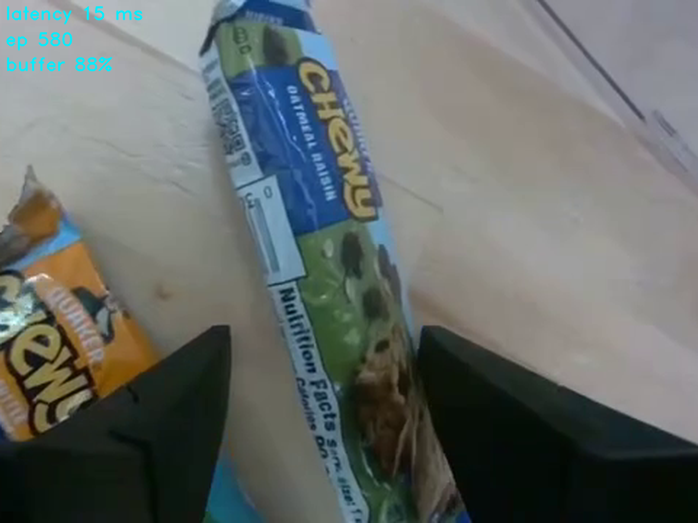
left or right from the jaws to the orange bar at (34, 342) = left
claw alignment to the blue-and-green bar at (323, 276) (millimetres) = left: 3, then up: 25
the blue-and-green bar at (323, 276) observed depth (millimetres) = 82
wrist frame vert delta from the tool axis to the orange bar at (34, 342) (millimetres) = up: 11
